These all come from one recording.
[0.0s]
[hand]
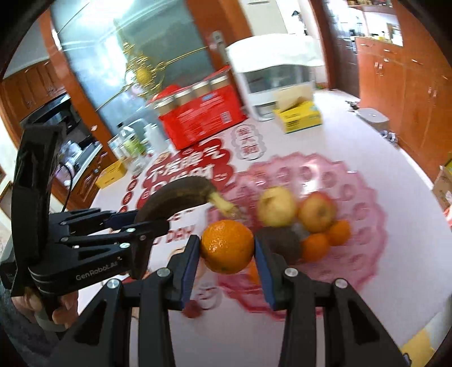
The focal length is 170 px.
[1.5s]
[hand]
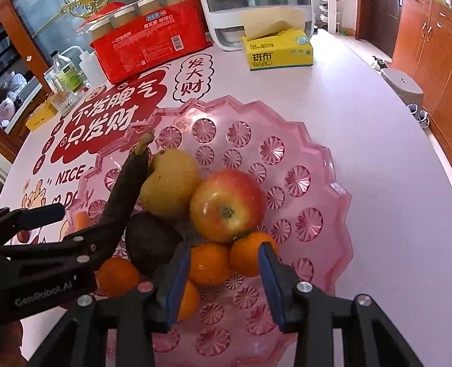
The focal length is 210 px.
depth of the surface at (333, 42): 0.415 m
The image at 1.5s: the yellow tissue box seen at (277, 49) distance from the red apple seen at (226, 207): 0.332 m
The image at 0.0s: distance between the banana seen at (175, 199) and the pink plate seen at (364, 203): 0.266 m
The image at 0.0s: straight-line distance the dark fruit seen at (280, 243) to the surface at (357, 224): 0.129 m
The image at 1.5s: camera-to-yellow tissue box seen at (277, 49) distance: 0.325 m
